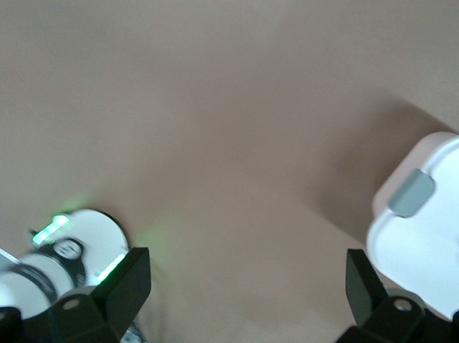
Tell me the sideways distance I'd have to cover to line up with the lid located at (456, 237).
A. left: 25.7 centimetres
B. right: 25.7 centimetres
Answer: B
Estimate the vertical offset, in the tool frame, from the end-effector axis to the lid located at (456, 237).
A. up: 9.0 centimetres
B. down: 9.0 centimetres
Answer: B
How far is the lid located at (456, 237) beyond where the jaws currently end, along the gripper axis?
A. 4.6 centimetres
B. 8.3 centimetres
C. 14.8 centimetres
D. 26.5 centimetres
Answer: D
